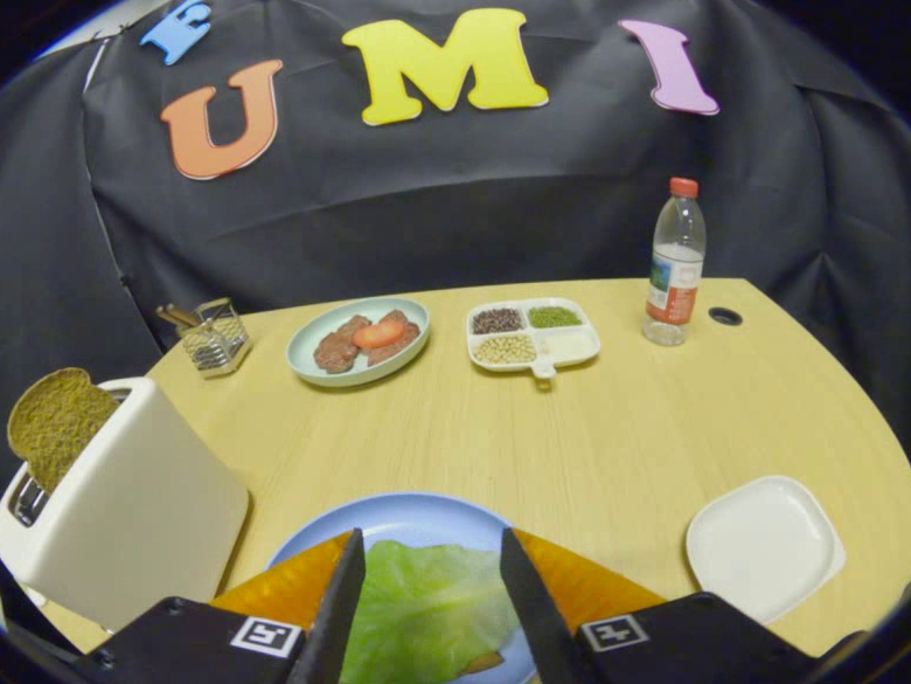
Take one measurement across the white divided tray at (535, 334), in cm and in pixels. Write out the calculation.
True size ≈ 16.7 cm
Edges: (466, 343), (597, 334)
Apparent size = √((597 − 466)² + (343 − 334)²) = 131 px
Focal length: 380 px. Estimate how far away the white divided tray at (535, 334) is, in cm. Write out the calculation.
Distance = focal length × true size ÷ apparent size = 380 × 16.7 ÷ 131 = 48.4 cm
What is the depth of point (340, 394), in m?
0.44
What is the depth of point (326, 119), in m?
0.55
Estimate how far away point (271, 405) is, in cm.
43.6
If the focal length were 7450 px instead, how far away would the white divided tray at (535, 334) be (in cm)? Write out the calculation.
Distance = focal length × true size ÷ apparent size = 7450 × 16.7 ÷ 131 = 949.7 cm
